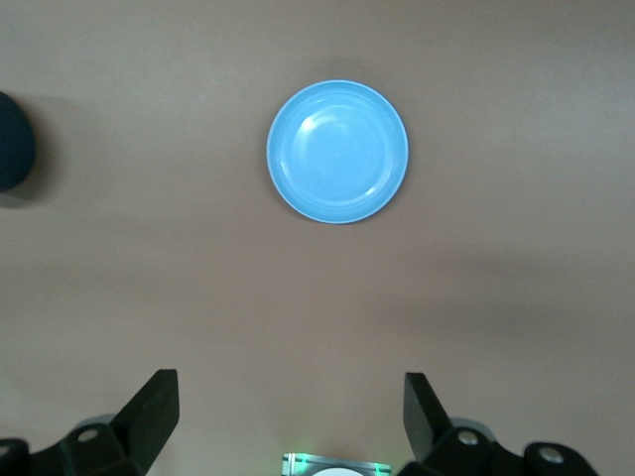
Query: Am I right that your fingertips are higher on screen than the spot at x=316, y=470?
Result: Yes.
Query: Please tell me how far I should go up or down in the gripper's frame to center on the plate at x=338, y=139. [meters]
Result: You'd move 0.159 meters up.
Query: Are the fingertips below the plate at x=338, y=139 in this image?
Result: Yes.
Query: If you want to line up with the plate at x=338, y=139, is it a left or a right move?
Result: Right, as far as I can tell.
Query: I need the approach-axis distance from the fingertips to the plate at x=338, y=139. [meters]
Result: Close to 0.417 meters.
